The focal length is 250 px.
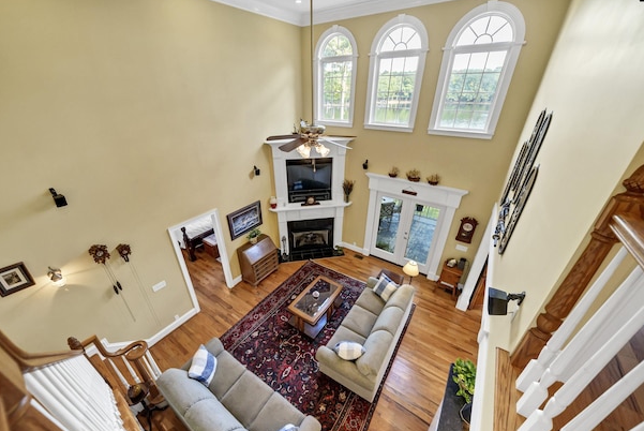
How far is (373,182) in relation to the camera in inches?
231

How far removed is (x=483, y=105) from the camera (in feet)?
14.4

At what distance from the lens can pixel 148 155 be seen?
3.56 meters

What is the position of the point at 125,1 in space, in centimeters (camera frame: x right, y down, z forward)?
(-234, -255, 300)

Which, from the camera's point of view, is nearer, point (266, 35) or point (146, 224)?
point (146, 224)

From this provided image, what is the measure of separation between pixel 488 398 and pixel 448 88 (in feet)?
15.3

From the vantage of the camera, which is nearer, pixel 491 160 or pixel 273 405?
pixel 273 405

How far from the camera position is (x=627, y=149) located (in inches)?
40.7

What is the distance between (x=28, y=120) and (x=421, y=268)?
6810 millimetres

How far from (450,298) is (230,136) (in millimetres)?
5538

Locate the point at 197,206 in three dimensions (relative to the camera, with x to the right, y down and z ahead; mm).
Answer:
(-2218, -158, 4428)

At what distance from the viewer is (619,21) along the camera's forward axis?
4.59 feet

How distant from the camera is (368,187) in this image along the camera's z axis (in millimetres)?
6005

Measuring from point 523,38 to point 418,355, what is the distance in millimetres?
5165

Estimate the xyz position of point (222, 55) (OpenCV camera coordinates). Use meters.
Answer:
(-1.67, -2.67, 4.21)

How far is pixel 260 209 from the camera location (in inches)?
231

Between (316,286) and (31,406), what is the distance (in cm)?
464

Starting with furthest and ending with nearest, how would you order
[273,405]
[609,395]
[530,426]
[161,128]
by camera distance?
[161,128]
[273,405]
[530,426]
[609,395]

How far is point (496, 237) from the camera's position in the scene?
10.9ft

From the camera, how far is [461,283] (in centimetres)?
545

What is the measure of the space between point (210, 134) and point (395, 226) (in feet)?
14.6

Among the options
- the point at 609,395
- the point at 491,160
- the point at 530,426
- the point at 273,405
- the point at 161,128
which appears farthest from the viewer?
the point at 491,160

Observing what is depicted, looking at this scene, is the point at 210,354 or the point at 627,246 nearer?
the point at 627,246
